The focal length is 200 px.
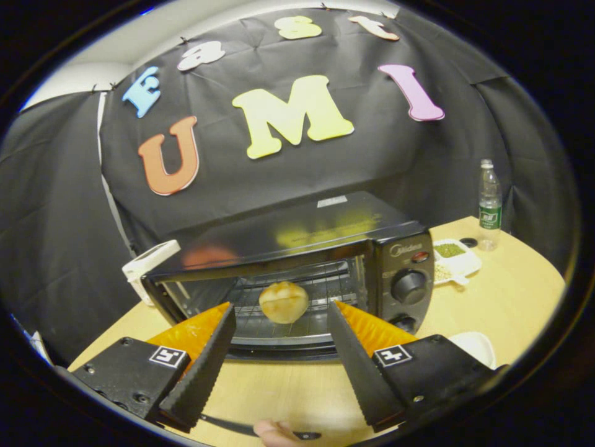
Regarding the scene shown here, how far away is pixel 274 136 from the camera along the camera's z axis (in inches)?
23.23

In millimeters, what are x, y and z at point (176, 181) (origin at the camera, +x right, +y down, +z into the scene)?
(-441, -179, 621)

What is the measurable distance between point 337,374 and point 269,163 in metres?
0.630

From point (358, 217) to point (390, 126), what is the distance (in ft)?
1.717

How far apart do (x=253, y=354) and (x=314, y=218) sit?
249mm

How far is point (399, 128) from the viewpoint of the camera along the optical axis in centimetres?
52.8

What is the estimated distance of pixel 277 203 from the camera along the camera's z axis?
2.046 feet

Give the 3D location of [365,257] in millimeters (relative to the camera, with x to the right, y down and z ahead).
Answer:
(60, 33, 165)

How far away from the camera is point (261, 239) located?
237mm

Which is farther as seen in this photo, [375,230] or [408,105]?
[408,105]

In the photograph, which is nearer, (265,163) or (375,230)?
(375,230)

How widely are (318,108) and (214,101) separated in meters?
0.379

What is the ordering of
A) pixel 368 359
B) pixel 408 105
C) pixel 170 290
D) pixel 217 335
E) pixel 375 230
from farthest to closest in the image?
pixel 408 105
pixel 170 290
pixel 375 230
pixel 217 335
pixel 368 359

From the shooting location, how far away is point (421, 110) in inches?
19.08

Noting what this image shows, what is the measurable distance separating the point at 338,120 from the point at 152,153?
2.285 feet

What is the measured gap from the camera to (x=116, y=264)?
592mm

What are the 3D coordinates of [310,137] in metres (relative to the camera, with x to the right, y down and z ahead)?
(0.048, -0.307, 0.577)

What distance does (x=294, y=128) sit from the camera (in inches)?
22.73

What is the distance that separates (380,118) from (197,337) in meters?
0.722

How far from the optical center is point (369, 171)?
58.0cm

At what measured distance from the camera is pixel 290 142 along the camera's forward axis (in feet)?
1.933

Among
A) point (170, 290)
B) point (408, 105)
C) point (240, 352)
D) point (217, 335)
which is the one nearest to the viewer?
point (217, 335)
